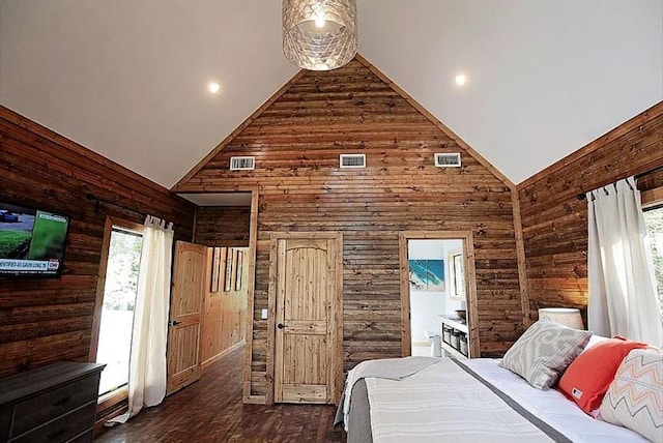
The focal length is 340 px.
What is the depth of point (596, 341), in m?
2.362
